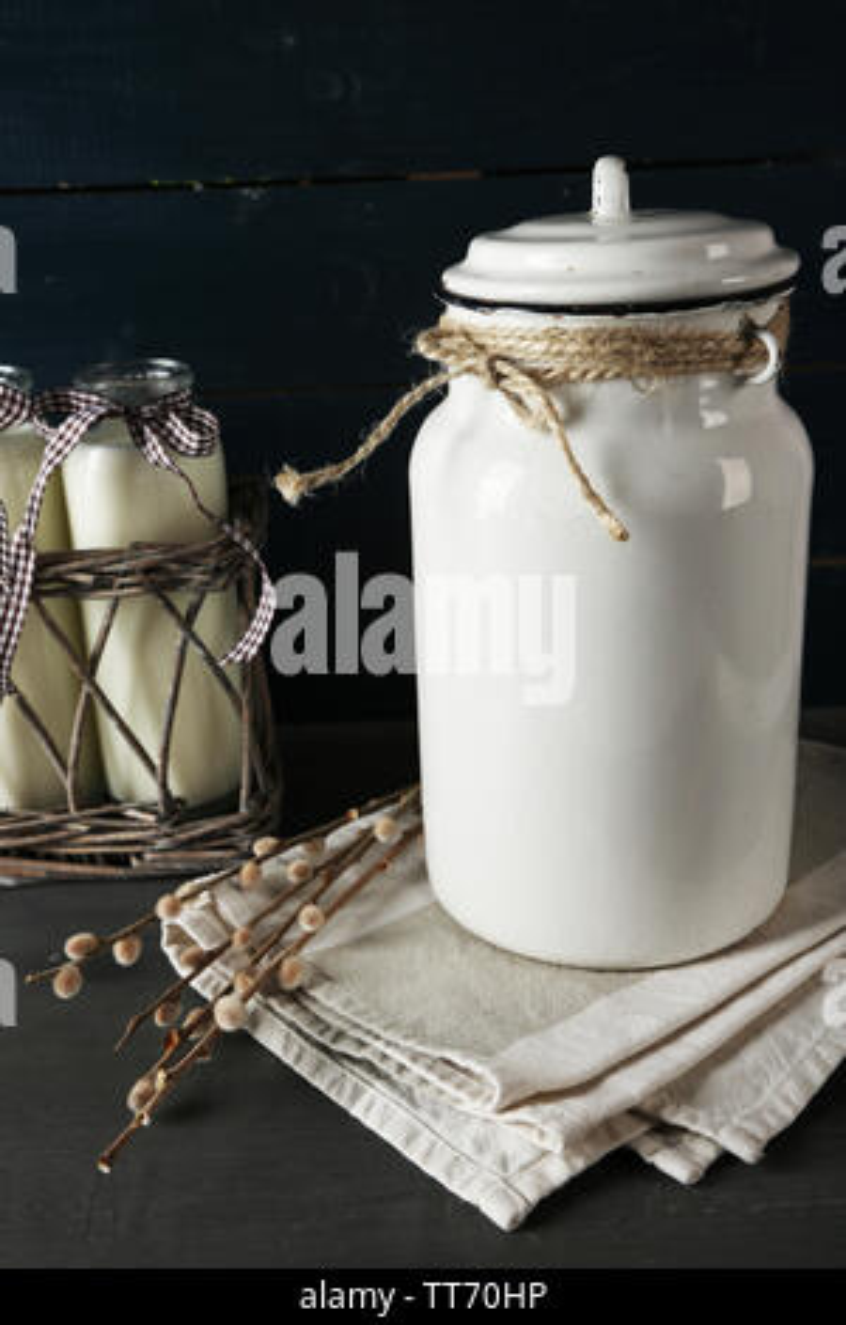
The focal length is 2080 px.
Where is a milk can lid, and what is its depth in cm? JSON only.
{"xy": [621, 257], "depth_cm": 66.5}
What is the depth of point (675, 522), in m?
0.692
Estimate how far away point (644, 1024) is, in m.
0.706
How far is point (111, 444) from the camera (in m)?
0.787
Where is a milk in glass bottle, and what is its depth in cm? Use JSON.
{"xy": [145, 624], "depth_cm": 80.6}
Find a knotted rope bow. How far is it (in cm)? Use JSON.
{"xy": [554, 367], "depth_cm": 68.5}
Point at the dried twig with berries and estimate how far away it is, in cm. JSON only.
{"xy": [249, 943], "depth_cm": 76.2}
